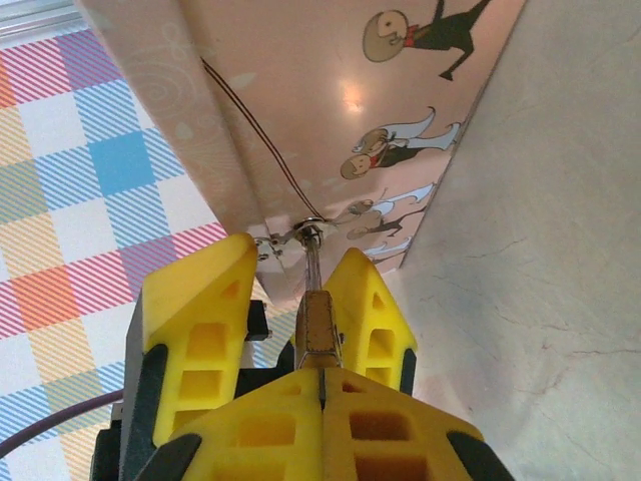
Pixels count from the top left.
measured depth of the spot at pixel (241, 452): 59 mm
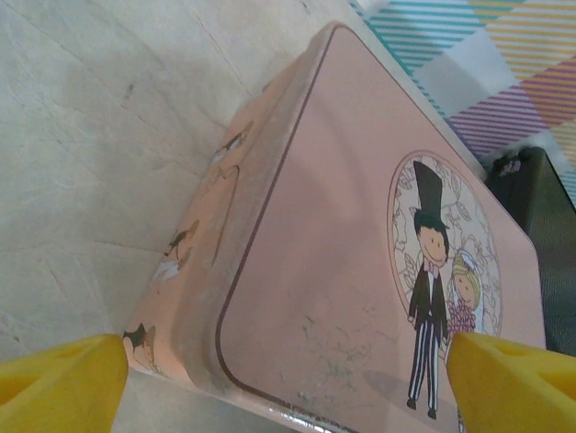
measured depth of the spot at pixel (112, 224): 166 mm
